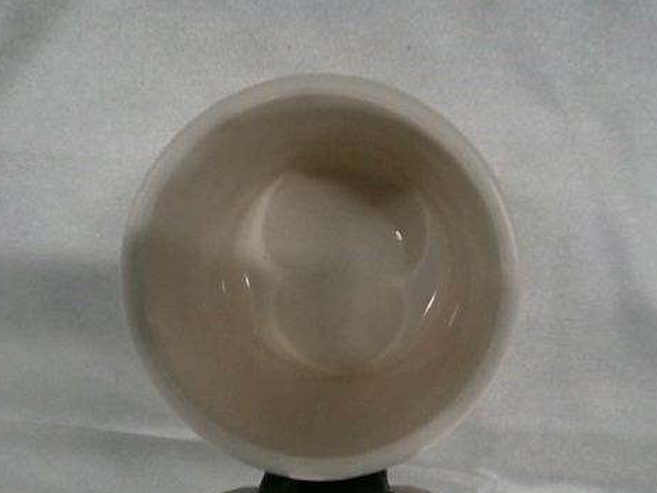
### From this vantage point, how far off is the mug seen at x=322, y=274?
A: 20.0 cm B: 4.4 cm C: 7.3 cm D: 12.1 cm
A

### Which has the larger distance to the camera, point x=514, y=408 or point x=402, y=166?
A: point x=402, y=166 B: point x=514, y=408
B

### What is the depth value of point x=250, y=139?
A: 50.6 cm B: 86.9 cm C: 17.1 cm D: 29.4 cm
C

